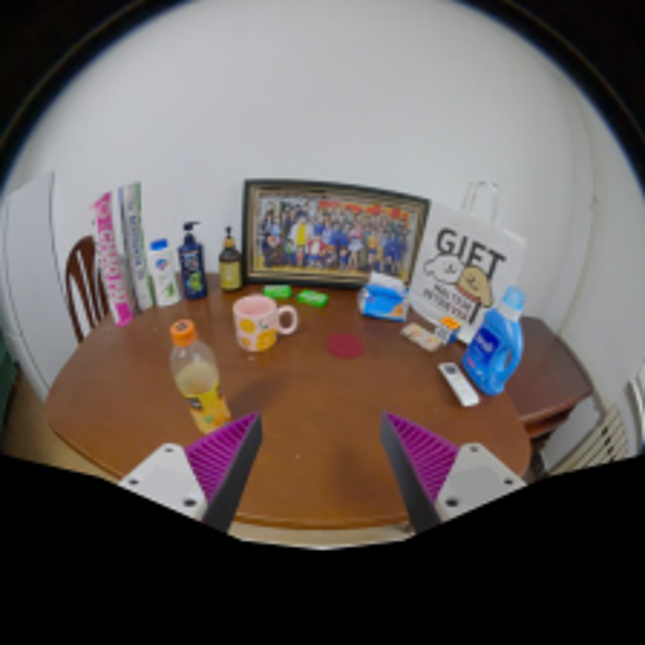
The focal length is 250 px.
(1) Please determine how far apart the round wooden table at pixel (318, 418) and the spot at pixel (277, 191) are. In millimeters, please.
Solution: They're about 667 millimeters apart.
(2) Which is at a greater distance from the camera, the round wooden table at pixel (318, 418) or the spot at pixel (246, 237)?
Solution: That's the spot at pixel (246, 237).
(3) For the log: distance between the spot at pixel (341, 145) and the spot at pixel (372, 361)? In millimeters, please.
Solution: ~690 millimeters
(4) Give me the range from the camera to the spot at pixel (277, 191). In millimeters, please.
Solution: Depth: 715 millimeters.
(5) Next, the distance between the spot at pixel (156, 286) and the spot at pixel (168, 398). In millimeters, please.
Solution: They're about 391 millimeters apart.
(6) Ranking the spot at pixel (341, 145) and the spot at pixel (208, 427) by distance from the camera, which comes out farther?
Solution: I think the spot at pixel (341, 145).
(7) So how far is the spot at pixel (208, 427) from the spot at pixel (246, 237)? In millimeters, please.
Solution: Straight line: 607 millimeters.
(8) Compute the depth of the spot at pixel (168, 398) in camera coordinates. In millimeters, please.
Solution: It's roughly 413 millimeters from the lens.
